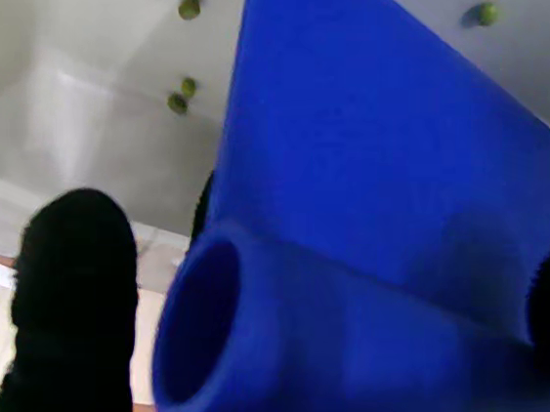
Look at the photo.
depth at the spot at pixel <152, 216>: 6.9 inches
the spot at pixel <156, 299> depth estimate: 15.5 inches
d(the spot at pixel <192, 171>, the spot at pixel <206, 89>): 1.1 inches
